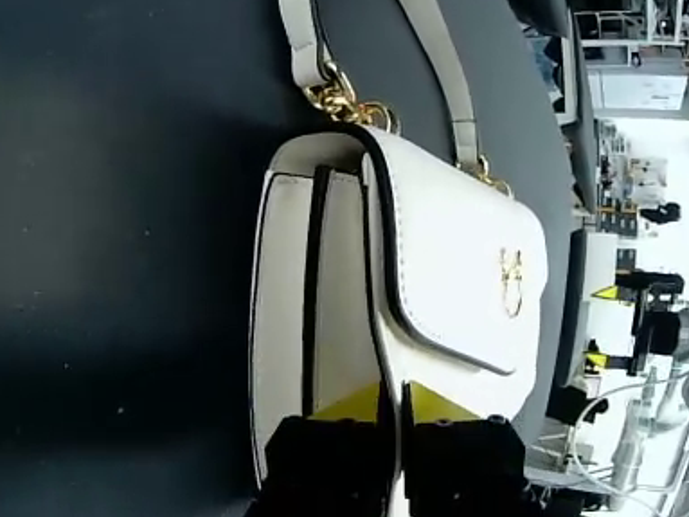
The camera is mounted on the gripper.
Input: Would you say the surface at (x=128, y=334) sits under 6 inches away from the camera?
Output: Yes.
Input: Along the viewing direction, how far away is the surface at (x=468, y=289)?
Output: Around 5.2 inches.
Input: How far is the surface at (x=427, y=44) from where the picture was taken?
Output: Around 7.9 inches.
